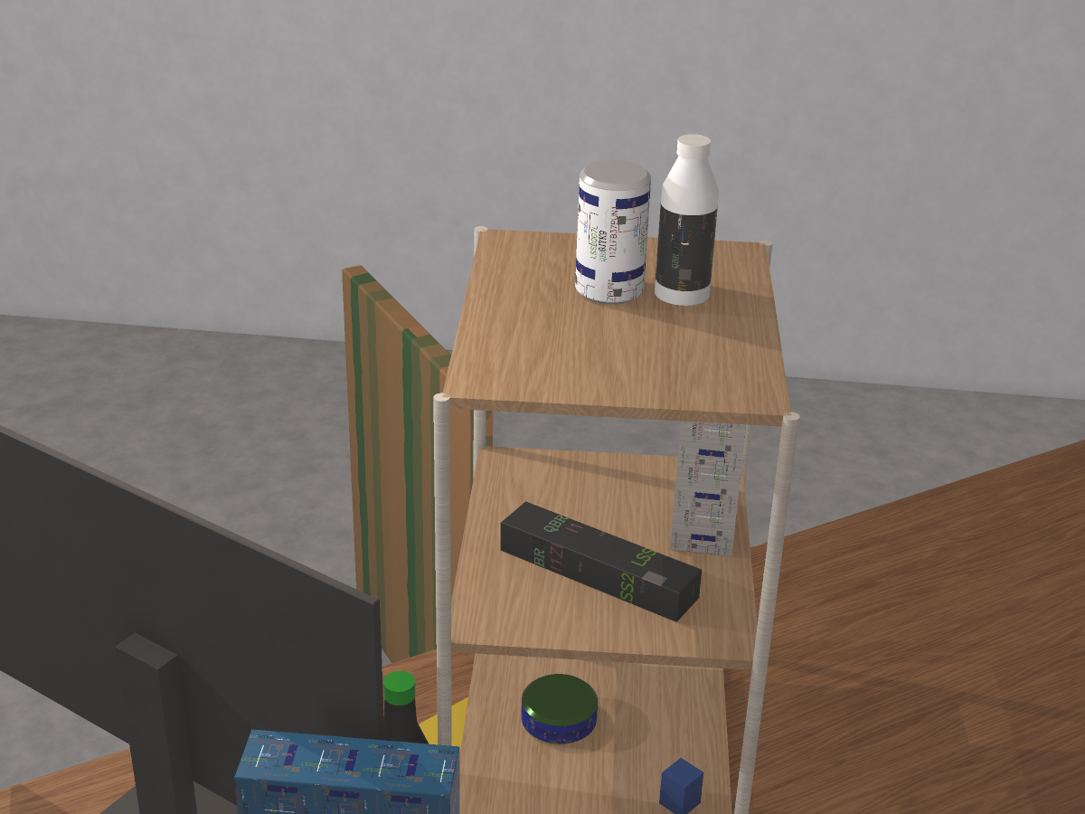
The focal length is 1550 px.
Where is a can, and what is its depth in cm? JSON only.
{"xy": [559, 708], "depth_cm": 170.6}
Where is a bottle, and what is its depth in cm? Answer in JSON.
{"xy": [687, 225], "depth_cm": 142.1}
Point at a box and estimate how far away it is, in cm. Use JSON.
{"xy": [707, 487], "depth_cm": 153.0}
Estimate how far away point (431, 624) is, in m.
2.959
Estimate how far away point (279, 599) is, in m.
1.287
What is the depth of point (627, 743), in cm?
171.2
